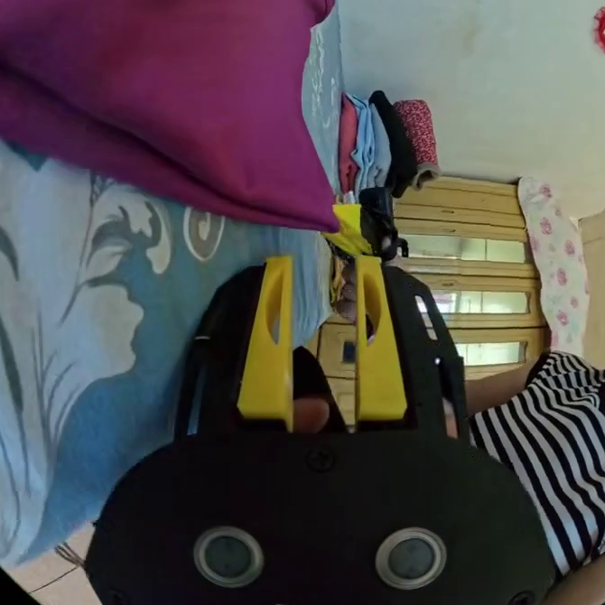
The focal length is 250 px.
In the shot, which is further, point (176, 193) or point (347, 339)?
point (347, 339)

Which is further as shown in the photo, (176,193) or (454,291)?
(454,291)

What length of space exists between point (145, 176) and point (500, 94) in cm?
174.3

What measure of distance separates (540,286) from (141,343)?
2796 mm

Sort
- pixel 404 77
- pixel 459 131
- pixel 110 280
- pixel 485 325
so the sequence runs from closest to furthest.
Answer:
1. pixel 110 280
2. pixel 404 77
3. pixel 459 131
4. pixel 485 325

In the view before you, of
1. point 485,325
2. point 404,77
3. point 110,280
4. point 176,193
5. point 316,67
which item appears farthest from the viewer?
point 485,325

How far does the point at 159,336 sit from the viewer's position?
0.115 m

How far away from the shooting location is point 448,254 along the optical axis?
1930mm

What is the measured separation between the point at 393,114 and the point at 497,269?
5.545 ft

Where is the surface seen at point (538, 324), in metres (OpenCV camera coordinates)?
(2.201, 0.293, 1.741)

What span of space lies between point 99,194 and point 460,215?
2373mm

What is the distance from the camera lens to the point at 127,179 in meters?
0.085

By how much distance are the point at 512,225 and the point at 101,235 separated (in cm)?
265.4

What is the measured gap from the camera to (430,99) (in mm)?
1023

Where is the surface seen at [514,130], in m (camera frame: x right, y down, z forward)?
(1.434, -1.121, 1.062)

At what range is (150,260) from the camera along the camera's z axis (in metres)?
0.108

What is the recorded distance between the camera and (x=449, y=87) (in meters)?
0.887

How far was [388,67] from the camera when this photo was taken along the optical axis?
2.780 ft

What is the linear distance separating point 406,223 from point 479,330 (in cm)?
114.3

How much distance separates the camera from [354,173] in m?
1.052

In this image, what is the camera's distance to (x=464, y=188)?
1.817 meters

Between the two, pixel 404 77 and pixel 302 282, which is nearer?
pixel 302 282

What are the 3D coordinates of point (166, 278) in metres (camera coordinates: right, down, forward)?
(-0.070, -0.011, 0.119)
